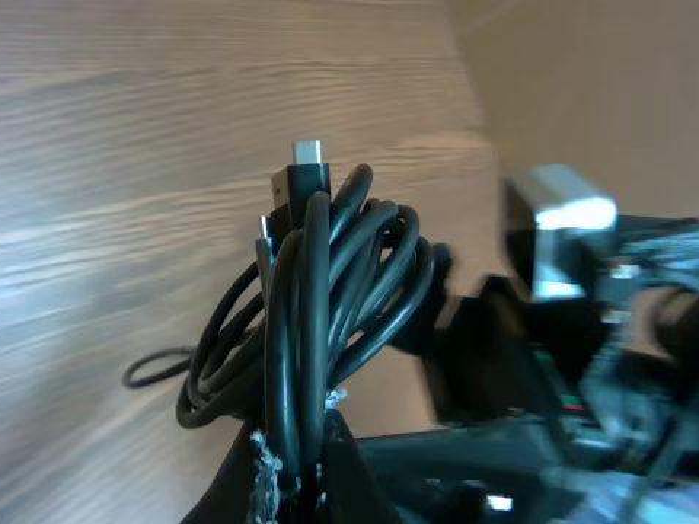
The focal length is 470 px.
What distance separates the surface at (455, 160) from the surface at (472, 246) in cm? Reply in plain English.
Measured point to point, the surface at (455, 160) and the surface at (472, 246) are 13.7 centimeters apart.
Guess how far the surface at (657, 258) is from the lens. Measure in cm. Reply in plain English.
From the viewpoint of this photo, the surface at (657, 258) is 16.5 centimeters away.
Find the distance between the surface at (140, 248) and the camera. Measure in cm. Reply in plain English.
From the viewpoint of this photo, the surface at (140, 248) is 40.4 centimeters away.
For the log: distance between the surface at (232, 427) and the surface at (657, 258) in cm? Reply in plain English.
From the surface at (232, 427) to the surface at (657, 258) it is 37.6 centimeters.
Which is closer: the surface at (125, 476), the surface at (455, 160)? Reply in plain English.
Between the surface at (125, 476) and the surface at (455, 160), the one more in the foreground is the surface at (125, 476).
Checking: how far is the surface at (472, 246) from my camera right now in cm? Reply in plain English.
In this image, the depth of the surface at (472, 246) is roughly 74.5 centimeters.
Estimate how far from the lens the surface at (232, 427) is. Measure in cm. Reply in plain English.
From the lens, the surface at (232, 427) is about 43.4 centimeters away.
Estimate the camera's range to the surface at (573, 25). Measure in cm. Reply in plain English.
The range from the camera to the surface at (573, 25) is 71.1 centimeters.
